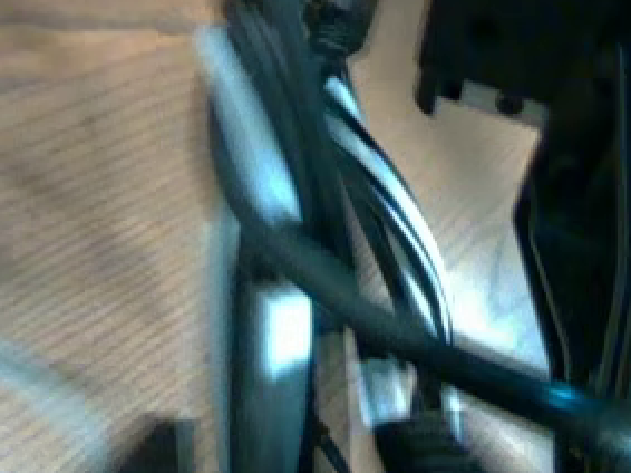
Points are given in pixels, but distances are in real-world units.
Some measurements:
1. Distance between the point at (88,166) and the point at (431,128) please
Roughly 0.242 metres
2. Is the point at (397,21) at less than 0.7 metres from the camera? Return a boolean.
True
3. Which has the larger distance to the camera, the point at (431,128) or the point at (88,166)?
The point at (431,128)
